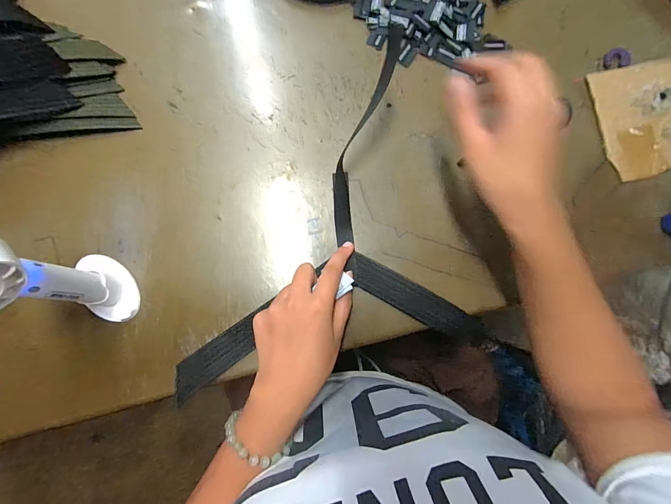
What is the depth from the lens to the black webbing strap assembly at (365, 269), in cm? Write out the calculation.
Edge pixels: (390, 25), (458, 337)
True span across the view ≈ 32.6 cm
Span in pixels = sqrt((458 - 390)^2 + (337 - 25)^2) = 319 px
Focal length ≈ 330 px
Depth = focal length * true span / span in pixels = 330 * 32.6 / 319 = 33.7 cm
